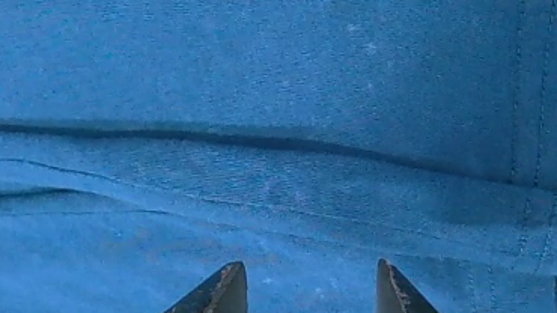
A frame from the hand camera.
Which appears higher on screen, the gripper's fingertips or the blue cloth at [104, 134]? the blue cloth at [104, 134]
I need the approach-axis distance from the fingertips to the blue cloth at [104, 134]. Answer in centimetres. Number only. 6
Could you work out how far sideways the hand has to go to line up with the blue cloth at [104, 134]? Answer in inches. 3 left
